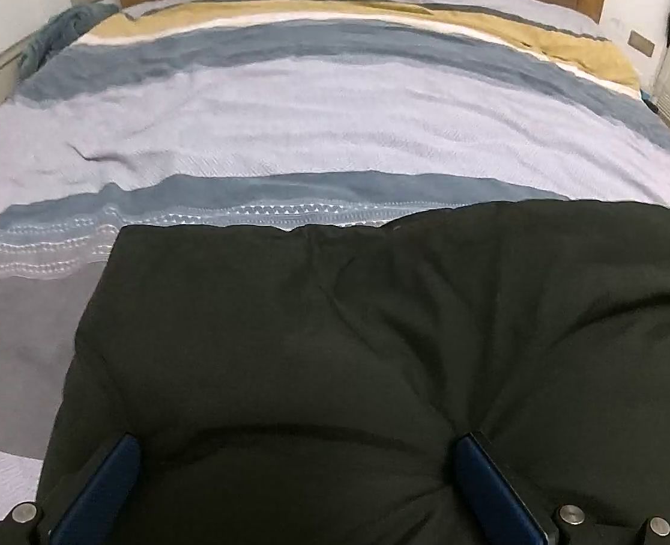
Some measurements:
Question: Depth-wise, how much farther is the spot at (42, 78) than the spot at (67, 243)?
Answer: 24.0cm

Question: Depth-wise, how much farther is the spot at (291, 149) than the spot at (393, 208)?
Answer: 4.7cm

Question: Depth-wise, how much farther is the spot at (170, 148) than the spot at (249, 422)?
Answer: 23.1cm

